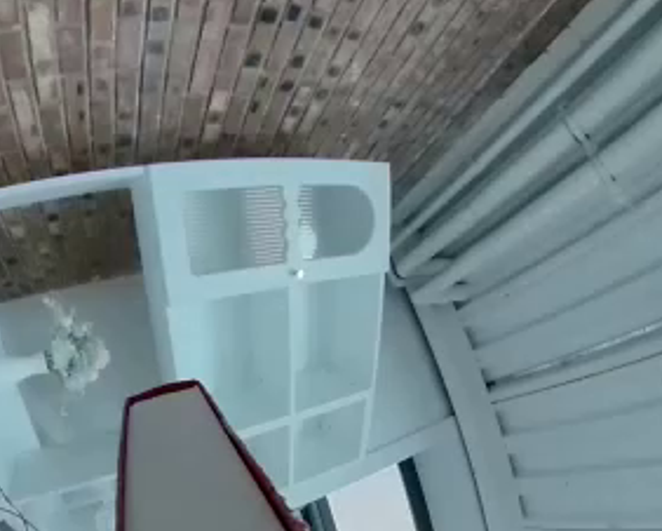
From the lens, the spot at pixel (543,323) is about 5.8 feet away.
Seen from the camera, the spot at pixel (451,111) lies at a depth of 4.6 feet.
The direct distance between the spot at pixel (442,156) and the spot at pixel (238,325) works out to 3.8 feet.
The 3D distance between the spot at pixel (451,111) and the spot at pixel (88,285) comes to 5.2 feet.
Behind the spot at pixel (109,146), at a greater camera distance, sits the spot at pixel (442,156), by 2.6 feet.
